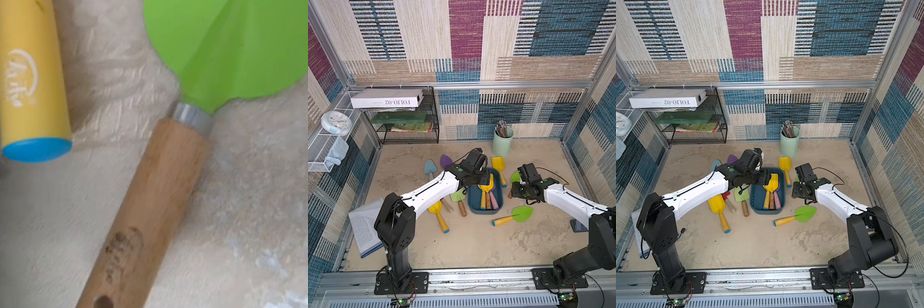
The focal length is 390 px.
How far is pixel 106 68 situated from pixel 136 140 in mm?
32

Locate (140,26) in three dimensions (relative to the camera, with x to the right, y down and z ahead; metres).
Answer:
(-0.006, -0.051, 0.169)

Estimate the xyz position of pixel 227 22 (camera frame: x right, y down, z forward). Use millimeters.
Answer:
(29, -49, 159)

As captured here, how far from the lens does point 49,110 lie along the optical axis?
141 mm

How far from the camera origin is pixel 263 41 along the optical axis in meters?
0.157

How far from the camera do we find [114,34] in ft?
0.557

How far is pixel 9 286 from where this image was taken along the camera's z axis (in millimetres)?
174

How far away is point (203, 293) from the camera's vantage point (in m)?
0.162

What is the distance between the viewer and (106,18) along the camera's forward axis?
170mm

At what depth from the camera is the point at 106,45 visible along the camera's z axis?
0.170 metres

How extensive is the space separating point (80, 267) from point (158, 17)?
4.09 inches

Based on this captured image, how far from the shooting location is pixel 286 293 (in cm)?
15.7

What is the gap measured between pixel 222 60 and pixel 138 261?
0.262ft

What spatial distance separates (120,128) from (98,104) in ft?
0.044

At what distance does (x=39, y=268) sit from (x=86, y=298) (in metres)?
0.046

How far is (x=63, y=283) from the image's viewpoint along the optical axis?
0.561 feet

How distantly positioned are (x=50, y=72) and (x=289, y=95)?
0.307 ft

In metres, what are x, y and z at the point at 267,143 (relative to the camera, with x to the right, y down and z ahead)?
(0.045, -0.004, 0.160)
